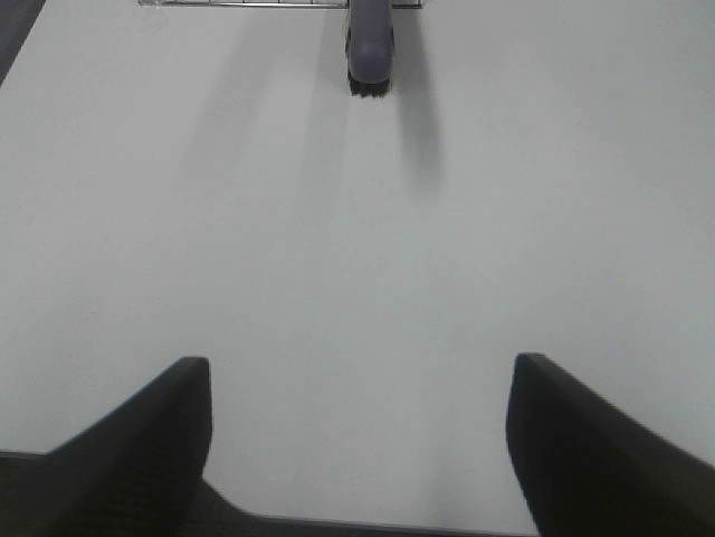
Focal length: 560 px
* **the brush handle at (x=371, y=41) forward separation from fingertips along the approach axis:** 0.37 metres
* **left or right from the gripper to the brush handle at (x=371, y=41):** right
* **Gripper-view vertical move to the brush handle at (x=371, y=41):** up
